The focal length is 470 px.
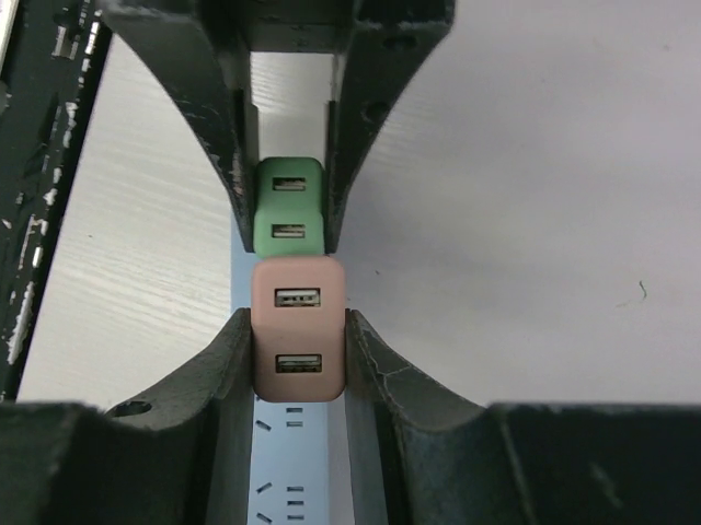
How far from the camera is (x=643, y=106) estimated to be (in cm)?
25.6

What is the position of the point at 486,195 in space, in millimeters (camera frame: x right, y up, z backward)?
(70, 35, -254)

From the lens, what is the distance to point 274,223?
175 mm

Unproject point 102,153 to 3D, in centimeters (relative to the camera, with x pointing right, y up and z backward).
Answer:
(-13.5, 5.9, -24.5)

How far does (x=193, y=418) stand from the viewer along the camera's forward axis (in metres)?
0.063

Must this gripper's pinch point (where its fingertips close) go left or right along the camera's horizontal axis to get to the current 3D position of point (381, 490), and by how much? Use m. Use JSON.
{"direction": "right", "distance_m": 0.020}

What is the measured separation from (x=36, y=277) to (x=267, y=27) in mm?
196

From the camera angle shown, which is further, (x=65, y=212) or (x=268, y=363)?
(x=65, y=212)

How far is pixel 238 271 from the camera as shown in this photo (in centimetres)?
20.3

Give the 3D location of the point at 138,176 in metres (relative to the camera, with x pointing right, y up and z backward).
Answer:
(-0.115, 0.047, -0.246)

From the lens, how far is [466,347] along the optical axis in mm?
255

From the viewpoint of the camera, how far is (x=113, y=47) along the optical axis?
0.800 feet

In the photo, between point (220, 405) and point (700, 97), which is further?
point (700, 97)

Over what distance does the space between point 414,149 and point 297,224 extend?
0.337 ft

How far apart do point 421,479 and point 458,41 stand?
0.807ft

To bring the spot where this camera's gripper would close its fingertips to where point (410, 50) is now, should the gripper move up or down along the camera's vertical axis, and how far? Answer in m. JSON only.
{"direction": "up", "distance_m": 0.066}

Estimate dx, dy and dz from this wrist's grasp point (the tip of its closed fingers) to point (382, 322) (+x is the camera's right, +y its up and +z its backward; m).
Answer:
(0.032, -0.014, -0.104)

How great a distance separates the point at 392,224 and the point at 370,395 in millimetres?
175

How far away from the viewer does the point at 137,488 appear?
1.75 inches

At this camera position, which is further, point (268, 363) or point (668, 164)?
point (668, 164)

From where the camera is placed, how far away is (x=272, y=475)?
21.3 cm

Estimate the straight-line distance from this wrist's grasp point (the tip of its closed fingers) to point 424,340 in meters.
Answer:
0.121

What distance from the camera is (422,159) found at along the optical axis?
0.826 ft

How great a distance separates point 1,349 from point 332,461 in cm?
19.2

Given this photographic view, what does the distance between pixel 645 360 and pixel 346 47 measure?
23.6 centimetres

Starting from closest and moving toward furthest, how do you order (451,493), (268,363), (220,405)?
(451,493) < (220,405) < (268,363)

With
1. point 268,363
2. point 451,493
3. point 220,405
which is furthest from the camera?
point 268,363
